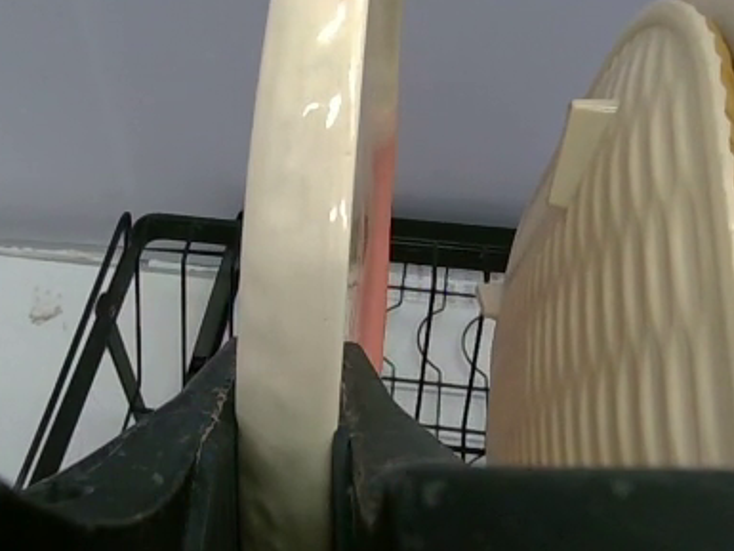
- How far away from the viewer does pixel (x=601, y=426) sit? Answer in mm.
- About 177 millimetres
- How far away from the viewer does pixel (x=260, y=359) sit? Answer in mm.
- About 98 millimetres
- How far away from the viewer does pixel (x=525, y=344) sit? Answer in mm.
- About 236 millimetres
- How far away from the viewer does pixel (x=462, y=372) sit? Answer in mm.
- About 583 millimetres
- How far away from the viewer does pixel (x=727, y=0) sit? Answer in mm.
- About 187 millimetres
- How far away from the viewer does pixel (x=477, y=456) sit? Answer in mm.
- About 538 millimetres
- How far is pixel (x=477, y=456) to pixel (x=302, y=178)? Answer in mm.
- About 473 millimetres
